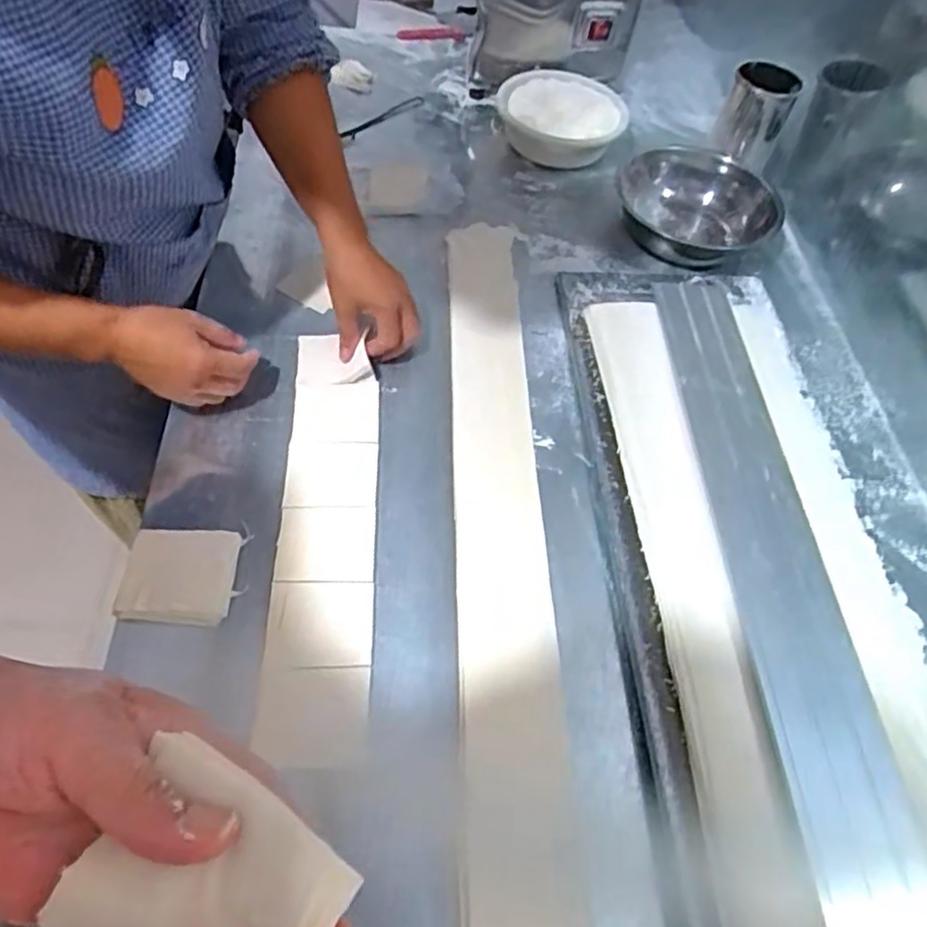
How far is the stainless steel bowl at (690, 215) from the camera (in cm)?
89.8
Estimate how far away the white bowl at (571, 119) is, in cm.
100.2
